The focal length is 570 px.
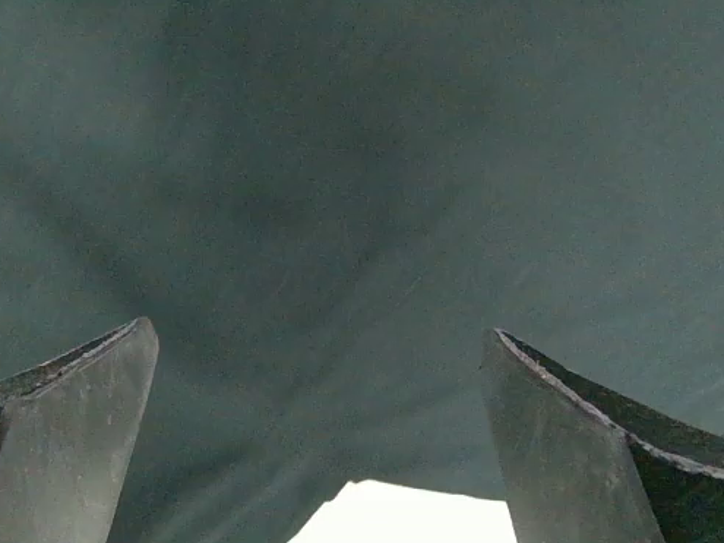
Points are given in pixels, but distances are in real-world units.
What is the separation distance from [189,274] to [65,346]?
6.6cm

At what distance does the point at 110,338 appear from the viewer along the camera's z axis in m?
0.124

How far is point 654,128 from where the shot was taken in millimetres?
281

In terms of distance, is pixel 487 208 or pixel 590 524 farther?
pixel 487 208

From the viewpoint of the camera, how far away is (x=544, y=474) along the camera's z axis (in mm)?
103

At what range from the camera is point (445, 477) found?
37.0 centimetres

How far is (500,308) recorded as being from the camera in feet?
1.020

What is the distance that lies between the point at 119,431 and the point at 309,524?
10.46 inches

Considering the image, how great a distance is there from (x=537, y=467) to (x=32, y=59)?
206 millimetres

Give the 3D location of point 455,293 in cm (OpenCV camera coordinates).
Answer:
(4.8, 1.1, 29.7)

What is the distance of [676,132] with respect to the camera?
0.286 metres

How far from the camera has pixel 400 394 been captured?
0.322 meters

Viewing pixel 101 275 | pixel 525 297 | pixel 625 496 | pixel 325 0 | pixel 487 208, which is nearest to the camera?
pixel 625 496

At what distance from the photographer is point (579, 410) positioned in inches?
3.59

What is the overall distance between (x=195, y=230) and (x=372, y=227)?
0.080 meters

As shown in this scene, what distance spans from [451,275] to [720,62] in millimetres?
161

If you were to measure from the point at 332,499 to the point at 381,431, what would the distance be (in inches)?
2.31

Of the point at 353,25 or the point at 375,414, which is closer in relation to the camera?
the point at 353,25

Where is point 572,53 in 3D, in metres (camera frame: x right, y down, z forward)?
(0.091, -0.095, 0.251)

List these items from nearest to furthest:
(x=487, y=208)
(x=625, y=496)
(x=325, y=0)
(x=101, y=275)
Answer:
(x=625, y=496), (x=325, y=0), (x=101, y=275), (x=487, y=208)

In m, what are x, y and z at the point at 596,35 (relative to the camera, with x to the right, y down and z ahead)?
(0.101, -0.102, 0.250)

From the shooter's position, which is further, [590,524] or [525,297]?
[525,297]

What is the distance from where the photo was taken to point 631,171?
0.951 feet
